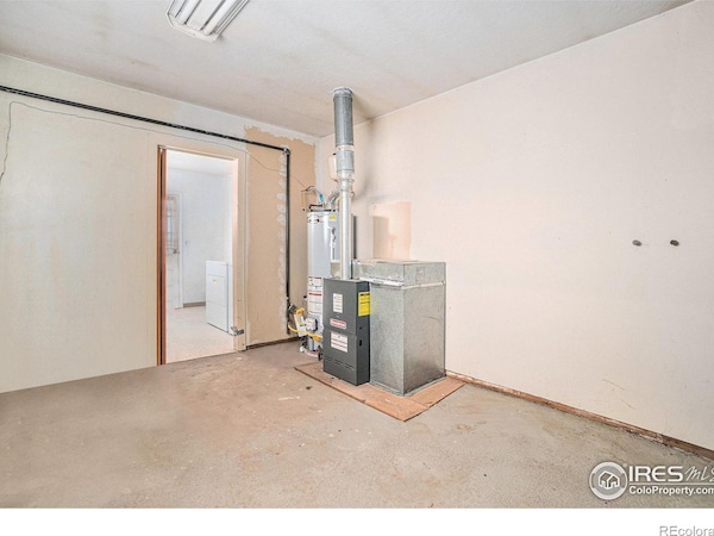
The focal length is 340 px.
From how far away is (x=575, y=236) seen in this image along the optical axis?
7.30ft

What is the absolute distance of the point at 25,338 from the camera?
2499mm

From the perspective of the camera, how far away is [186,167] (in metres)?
5.86

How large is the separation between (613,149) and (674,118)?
0.29 m

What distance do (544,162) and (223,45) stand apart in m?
2.31

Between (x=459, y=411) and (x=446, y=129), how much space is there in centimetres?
222

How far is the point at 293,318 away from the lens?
12.9ft

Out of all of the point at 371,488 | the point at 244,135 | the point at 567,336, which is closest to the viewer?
the point at 371,488

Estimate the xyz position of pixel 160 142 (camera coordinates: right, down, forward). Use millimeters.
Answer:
(-1763, -1122, 3022)

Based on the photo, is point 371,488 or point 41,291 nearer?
point 371,488

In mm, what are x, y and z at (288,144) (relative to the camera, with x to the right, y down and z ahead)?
(-786, -1409, 3881)

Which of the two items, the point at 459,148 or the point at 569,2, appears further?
the point at 459,148

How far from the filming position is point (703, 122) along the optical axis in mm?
1784

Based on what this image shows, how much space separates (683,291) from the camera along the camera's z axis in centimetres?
185

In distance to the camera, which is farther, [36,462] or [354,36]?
[354,36]

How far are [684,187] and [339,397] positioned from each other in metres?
2.41

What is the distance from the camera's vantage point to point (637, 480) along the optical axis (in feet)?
5.25

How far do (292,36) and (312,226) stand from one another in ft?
5.75

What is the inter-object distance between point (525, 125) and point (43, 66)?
3586mm

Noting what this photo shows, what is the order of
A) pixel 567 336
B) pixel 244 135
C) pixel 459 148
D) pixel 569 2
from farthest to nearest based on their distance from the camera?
pixel 244 135 → pixel 459 148 → pixel 567 336 → pixel 569 2

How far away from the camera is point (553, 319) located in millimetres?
2325

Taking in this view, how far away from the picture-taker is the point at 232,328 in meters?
3.61

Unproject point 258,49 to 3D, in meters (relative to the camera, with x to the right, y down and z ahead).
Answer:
(-0.66, -1.47, 2.29)
